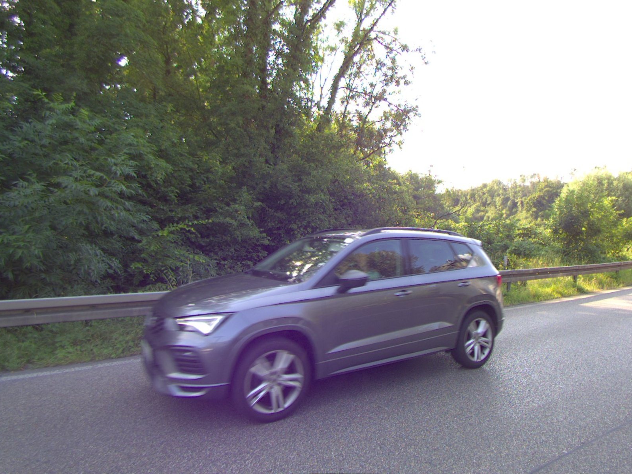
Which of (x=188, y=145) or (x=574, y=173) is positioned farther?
(x=574, y=173)

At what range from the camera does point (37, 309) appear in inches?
196

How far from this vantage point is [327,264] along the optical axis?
522 cm

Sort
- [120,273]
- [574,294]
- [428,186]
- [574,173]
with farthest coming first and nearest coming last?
[574,173], [428,186], [574,294], [120,273]

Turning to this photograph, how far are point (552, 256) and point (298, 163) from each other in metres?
11.1

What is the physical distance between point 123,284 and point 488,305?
699cm

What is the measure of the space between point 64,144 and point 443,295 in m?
7.71

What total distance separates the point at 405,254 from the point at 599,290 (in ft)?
34.1

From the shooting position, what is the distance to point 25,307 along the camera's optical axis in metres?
4.88

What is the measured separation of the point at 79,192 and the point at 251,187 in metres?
8.41

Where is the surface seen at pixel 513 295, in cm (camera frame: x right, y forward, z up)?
(256, 489, -73)

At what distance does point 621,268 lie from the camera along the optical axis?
55.5ft

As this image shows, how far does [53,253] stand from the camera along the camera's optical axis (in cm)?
605

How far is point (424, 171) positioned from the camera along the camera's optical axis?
83.7 ft

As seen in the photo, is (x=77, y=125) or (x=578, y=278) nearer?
(x=77, y=125)

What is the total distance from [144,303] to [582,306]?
907 cm

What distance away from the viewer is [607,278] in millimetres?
13813

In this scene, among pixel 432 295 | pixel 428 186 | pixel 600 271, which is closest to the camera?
pixel 432 295

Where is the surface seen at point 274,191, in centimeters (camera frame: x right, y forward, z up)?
(-168, 1613, 179)

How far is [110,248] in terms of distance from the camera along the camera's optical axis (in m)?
8.27

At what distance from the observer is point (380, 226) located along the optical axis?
709 inches

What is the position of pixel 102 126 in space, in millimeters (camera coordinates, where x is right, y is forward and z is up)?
(-4769, 9050, 2385)

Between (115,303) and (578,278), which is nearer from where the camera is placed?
(115,303)
